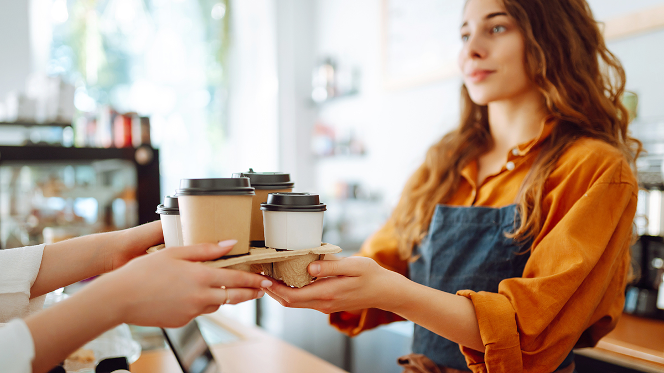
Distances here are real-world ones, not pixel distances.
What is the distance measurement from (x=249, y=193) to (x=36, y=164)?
1.70m

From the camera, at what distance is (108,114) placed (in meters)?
2.12

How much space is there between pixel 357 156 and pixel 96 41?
88.3 inches

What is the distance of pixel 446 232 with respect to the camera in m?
1.04

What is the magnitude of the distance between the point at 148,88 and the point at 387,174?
2138 millimetres

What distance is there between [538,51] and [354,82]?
207 cm

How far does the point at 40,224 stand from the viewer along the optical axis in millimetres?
1949

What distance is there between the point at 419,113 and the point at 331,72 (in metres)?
0.92

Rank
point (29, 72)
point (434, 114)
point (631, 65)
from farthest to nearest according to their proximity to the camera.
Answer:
point (29, 72) → point (434, 114) → point (631, 65)

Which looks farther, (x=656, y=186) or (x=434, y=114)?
(x=434, y=114)

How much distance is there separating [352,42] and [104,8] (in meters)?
1.98

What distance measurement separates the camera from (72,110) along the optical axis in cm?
220

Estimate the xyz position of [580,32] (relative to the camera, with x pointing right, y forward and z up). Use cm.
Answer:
(61, 105, 38)

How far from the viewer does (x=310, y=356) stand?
4.16 ft

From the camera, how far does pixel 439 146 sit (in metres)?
1.30

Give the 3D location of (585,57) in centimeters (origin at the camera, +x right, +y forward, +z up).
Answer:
(62, 105, 32)

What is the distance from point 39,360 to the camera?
0.51 meters

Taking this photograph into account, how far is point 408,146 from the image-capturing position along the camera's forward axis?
2584 millimetres

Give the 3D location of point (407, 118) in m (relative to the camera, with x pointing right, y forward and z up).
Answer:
(0.46, 2.58, 0.41)

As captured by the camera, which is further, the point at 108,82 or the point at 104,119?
the point at 108,82

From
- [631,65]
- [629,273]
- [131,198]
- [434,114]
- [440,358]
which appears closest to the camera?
[440,358]

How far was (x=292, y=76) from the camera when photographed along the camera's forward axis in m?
3.38

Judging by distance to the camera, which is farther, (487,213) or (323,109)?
(323,109)
